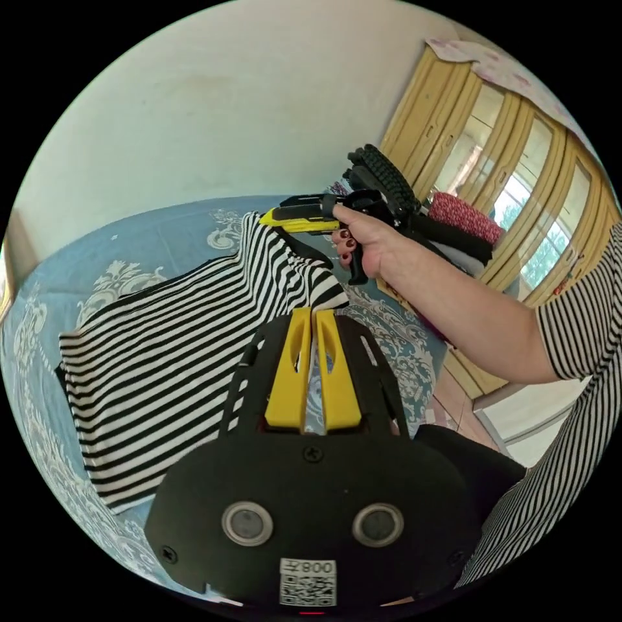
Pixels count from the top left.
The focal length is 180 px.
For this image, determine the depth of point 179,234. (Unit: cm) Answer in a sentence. The range from the camera to point 179,234 is 41.8 centimeters.
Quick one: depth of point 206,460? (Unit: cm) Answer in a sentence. By my estimate, point 206,460 is 4.1 centimeters from the camera.
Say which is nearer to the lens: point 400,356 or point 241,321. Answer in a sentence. Between point 400,356 and point 241,321, the one more in the foreground is point 241,321.
